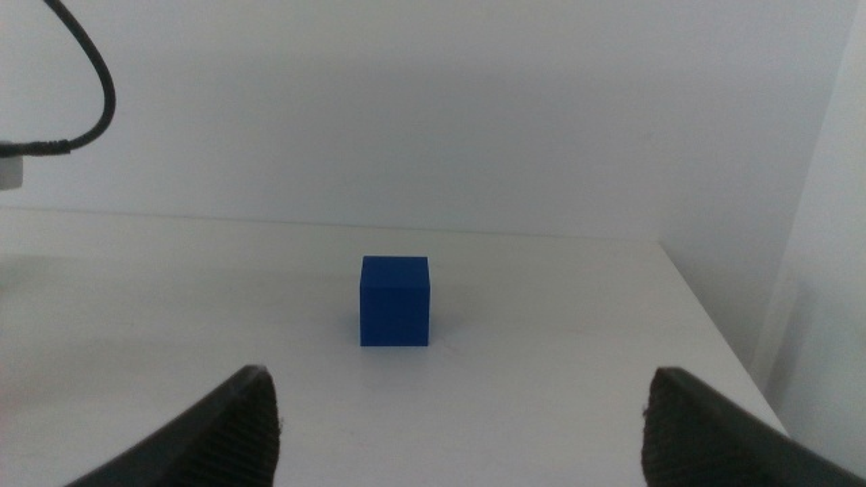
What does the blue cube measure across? 1.9 inches
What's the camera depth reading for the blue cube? 17.5 inches
